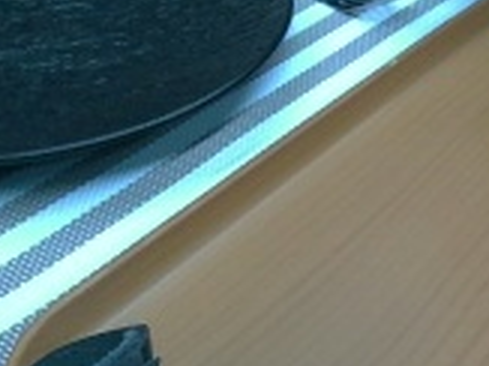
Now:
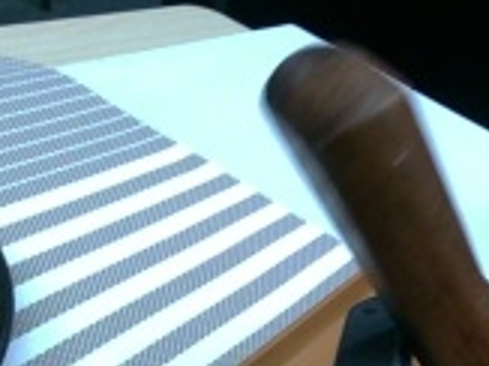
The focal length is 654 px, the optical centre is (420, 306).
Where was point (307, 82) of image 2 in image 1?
out of view
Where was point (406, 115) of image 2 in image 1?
out of view
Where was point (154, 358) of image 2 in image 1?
[388, 30]
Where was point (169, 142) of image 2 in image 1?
out of view
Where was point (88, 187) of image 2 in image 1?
out of view
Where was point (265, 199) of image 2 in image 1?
out of view
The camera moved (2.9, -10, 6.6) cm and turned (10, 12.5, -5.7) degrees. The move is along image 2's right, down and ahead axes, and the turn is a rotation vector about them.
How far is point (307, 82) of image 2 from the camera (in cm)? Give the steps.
Match in image 1: out of view, so can't triangulate
Depth by eye ≈ 6.5 cm
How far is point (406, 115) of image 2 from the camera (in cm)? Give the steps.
Match in image 1: out of view, so can't triangulate
Depth by eye ≈ 6.8 cm
